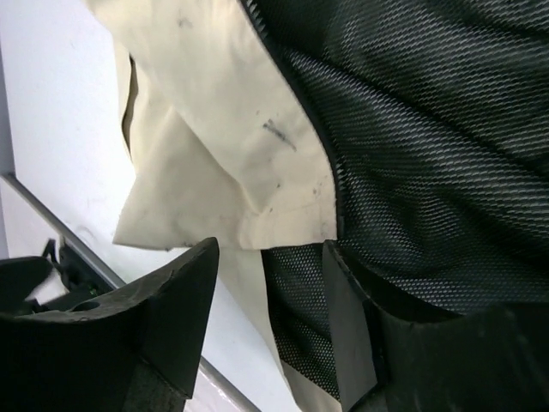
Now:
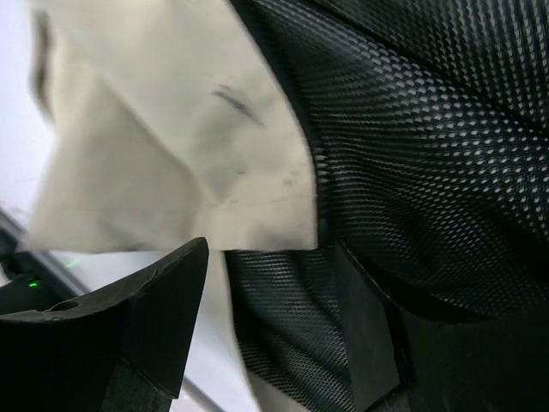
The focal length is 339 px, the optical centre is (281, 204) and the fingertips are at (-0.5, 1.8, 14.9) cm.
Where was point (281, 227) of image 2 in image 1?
[309, 226]
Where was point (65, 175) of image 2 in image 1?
[148, 188]
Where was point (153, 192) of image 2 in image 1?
[210, 201]
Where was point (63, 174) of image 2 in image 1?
[146, 187]
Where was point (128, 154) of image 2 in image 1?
[194, 171]
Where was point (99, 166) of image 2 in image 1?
[173, 181]
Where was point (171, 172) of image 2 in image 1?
[225, 186]
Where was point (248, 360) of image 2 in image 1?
[281, 350]
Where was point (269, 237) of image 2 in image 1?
[299, 236]
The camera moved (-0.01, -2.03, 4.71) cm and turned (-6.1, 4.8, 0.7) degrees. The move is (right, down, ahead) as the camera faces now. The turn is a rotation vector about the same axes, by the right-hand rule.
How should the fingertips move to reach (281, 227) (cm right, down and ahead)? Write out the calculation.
In image 1: (309, 226)
Lens distortion: small
Without the rotation = (309, 226) rotated by (6.1, -4.8, -0.7) degrees = (281, 190)
Shift in y = 190 - 227 = -37 px
Pixels from centre = 190 - 204 = -14 px
Depth = (focal length × move down - pixels from centre × move ahead) / shift = (339 × (-2.03) - (-14) × 4.71) / (-37) = (-688.17 - (-65.94)) / (-37) = -622.23 / (-37) = 16.8 cm
Right of the camera = (x - centre x) × depth / focal length = (281 - 281) × 16.8 / 339 = 0.0 cm
Down from the camera = (y - centre y) × depth / focal length = (227 - 204) × 16.8 / 339 = 1.1 cm
From the fingertips = (right, down, depth) - fingertips = (0.0, 1.1, 16.8) - (-0.5, 1.8, 14.9) = (0.5, -0.7, 1.9) cm
Between the fingers? no
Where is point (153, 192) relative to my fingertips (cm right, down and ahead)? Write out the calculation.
In image 1: (210, 201)
Lens distortion: small
Without the rotation = (210, 201) rotated by (6.1, -4.8, -0.7) degrees = (179, 165)
Shift in y = 165 - 192 = -27 px
Pixels from centre = 165 - 204 = -39 px
Depth = (focal length × move down - pixels from centre × move ahead) / shift = (339 × (-2.03) - (-39) × 4.71) / (-27) = (-688.17 - (-183.69)) / (-27) = -504.48 / (-27) = 18.7 cm
Right of the camera = (x - centre x) × depth / focal length = (153 - 281) × 18.7 / 339 = -7.1 cm
Down from the camera = (y - centre y) × depth / focal length = (192 - 204) × 18.7 / 339 = -0.7 cm
From the fingertips = (right, down, depth) - fingertips = (-7.1, -0.7, 18.7) - (-0.5, 1.8, 14.9) = (-6.6, -2.5, 3.8) cm
Between the fingers? no
